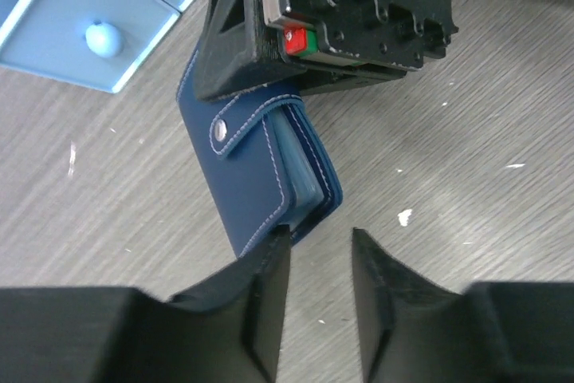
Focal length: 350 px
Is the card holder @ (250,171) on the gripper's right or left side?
Left.
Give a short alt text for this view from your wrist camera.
Dark blue snap-closure wallet among grippers
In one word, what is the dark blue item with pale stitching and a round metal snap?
Wallet
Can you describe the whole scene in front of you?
A dark blue wallet-like case with pale stitching and a snap-fastened strap is in the middle of the view, with a black mechanical gripper touching its top end. Below it are the dark fingers of your own gripper, and part of a light blue object with a rounded knob shows in the upper left corner. The background is a grayish-brown surface with scattered white flecks.
